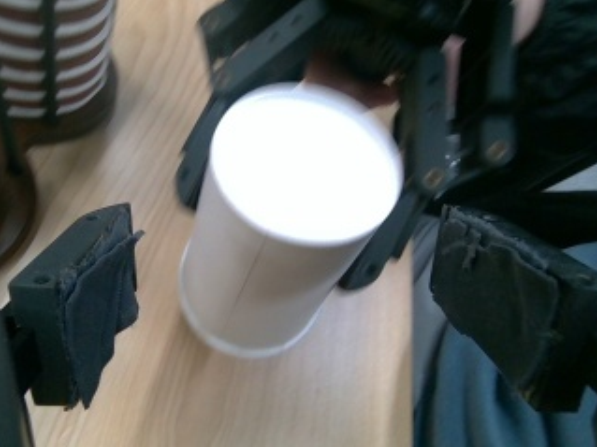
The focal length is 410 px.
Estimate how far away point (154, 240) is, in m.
0.23
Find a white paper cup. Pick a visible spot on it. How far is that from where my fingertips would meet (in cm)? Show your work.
Where the fingertips would meet: pixel (279, 245), depth ≈ 11.2 cm
White paper cup: pixel (302, 184), depth ≈ 11.1 cm
Forward = object depth - fingertip depth = 11.1 - 11.2 = -0.1 cm
Right of the fingertips ≈ 0.6 cm
Down from the fingertips ≈ -1.7 cm
Total distance = √(forward² + right² + down²) = √((-0.1)² + 0.6² + (-1.7)²) = 1.8 cm
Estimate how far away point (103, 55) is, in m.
0.23
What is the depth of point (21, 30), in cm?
18.1
